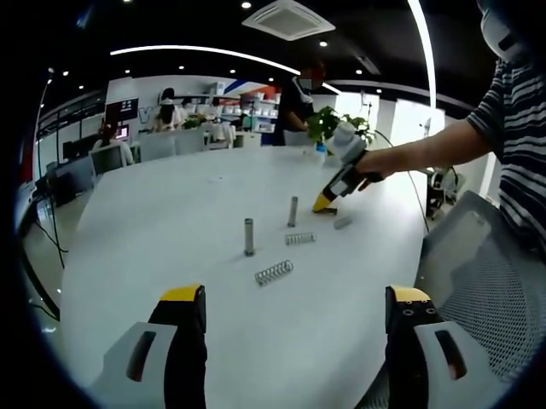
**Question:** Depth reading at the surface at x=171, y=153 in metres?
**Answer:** Its depth is about 0.935 meters.

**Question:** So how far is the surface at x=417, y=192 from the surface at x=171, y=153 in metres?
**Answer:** They're about 1.440 meters apart.

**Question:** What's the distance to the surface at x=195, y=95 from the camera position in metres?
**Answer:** Looks like 3.655 meters.

